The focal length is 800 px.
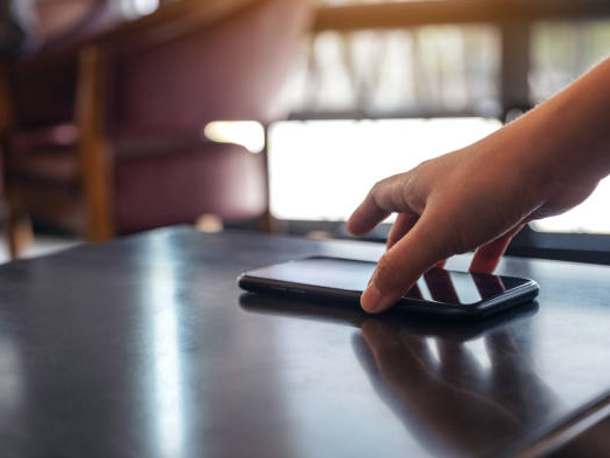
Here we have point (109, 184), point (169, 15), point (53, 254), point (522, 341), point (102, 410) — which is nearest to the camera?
point (102, 410)

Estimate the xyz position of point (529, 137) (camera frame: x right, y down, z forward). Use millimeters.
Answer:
(140, -57, 496)

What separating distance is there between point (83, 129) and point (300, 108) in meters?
1.42

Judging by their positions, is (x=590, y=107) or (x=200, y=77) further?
(x=200, y=77)

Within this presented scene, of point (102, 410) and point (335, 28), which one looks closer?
point (102, 410)

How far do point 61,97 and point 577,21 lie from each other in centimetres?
172

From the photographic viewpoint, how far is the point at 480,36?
112 inches

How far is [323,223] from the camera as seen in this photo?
3.31 meters

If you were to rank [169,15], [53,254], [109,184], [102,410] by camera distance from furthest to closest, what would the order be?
[169,15], [109,184], [53,254], [102,410]

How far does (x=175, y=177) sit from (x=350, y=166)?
4.13ft

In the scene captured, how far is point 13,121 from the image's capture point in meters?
2.36

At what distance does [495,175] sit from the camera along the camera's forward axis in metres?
0.49

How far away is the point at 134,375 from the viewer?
470 mm

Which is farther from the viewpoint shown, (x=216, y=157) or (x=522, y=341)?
(x=216, y=157)

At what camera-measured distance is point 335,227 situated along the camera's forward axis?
328cm

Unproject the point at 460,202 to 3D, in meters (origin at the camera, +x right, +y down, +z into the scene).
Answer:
(0.10, -0.02, 0.50)

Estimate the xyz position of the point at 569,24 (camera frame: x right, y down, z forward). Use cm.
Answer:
(89, -69, 268)

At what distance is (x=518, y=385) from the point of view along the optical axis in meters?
0.42

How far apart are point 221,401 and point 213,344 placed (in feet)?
0.37

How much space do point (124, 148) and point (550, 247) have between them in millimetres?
1093

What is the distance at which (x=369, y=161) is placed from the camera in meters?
3.25

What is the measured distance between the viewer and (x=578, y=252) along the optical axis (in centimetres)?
177

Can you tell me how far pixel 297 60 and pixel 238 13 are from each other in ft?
0.86
